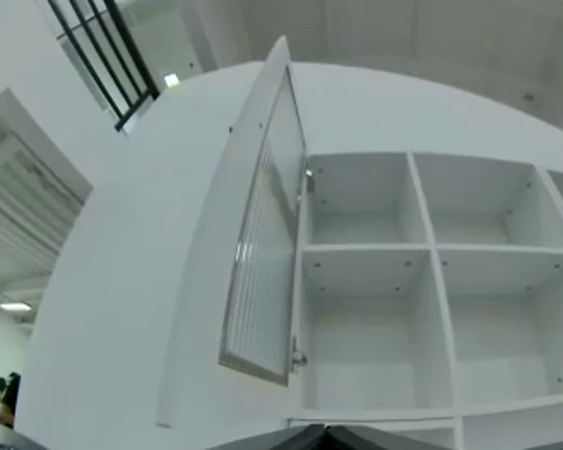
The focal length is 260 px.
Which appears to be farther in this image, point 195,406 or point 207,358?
point 207,358

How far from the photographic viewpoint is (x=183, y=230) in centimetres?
97.7

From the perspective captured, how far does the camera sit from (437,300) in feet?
1.322

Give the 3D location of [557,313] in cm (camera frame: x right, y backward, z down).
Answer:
(69.5, -41.0, 17.5)

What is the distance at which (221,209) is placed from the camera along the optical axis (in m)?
0.219

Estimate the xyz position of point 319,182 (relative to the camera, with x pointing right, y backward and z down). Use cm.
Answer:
(10.8, -77.0, -12.7)

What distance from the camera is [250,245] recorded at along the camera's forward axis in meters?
0.269

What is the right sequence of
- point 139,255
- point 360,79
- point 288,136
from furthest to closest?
point 360,79 → point 139,255 → point 288,136

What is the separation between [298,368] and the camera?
405 millimetres

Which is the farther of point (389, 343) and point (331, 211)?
point (331, 211)

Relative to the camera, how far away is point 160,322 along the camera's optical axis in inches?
29.54

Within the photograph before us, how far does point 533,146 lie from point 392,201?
93.8 cm

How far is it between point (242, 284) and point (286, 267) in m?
0.171

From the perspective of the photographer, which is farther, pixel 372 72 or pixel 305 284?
pixel 372 72

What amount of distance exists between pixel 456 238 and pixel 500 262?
266mm

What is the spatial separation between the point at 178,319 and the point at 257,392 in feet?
0.455

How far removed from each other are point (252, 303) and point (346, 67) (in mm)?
1904

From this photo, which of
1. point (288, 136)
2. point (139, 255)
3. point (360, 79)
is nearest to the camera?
point (288, 136)

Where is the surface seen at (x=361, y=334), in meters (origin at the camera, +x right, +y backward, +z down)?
(0.202, -0.585, 0.271)

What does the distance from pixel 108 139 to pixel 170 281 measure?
1.272 meters

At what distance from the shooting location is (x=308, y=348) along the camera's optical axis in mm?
551

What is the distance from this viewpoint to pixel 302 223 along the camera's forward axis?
1.748ft

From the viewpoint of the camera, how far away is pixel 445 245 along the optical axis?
45.5 cm
